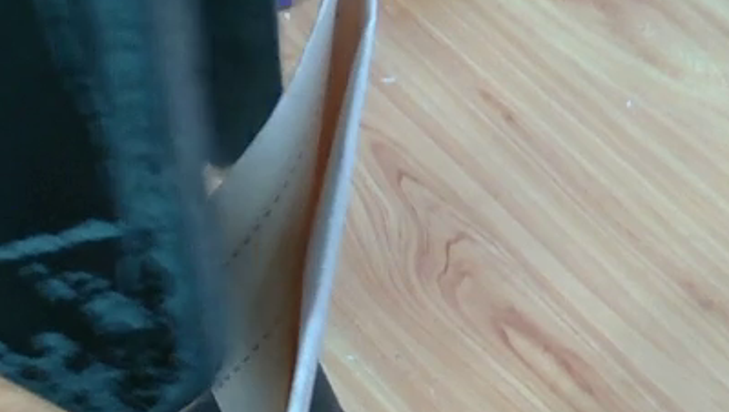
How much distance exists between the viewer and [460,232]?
364 millimetres

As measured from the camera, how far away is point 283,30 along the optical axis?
1.344 ft

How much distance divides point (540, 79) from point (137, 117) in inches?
15.47

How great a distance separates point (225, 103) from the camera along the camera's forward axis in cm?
9.5

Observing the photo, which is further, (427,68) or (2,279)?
(427,68)

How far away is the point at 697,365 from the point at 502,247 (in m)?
0.098

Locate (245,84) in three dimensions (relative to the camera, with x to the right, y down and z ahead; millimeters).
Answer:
(-14, -14, 94)

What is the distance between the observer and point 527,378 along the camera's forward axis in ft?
1.087

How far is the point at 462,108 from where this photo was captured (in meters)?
0.401

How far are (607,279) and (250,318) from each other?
306 mm

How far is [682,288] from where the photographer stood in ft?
1.197

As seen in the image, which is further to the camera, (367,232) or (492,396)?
(367,232)

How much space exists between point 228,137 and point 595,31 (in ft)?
1.247

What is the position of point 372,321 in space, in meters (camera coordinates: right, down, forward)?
(0.003, 0.050, 0.334)

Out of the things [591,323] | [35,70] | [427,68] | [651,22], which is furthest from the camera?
[651,22]

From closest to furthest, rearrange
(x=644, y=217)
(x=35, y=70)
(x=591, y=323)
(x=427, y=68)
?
(x=35, y=70), (x=591, y=323), (x=644, y=217), (x=427, y=68)

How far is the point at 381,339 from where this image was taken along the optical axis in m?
0.330

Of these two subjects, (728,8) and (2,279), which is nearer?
(2,279)

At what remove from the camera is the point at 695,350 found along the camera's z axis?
0.350 m

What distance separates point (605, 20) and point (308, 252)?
1.320ft

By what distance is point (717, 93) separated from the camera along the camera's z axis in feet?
1.409

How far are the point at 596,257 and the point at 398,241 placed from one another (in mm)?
93

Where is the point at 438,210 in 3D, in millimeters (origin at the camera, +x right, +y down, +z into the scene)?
(33, 3, 367)
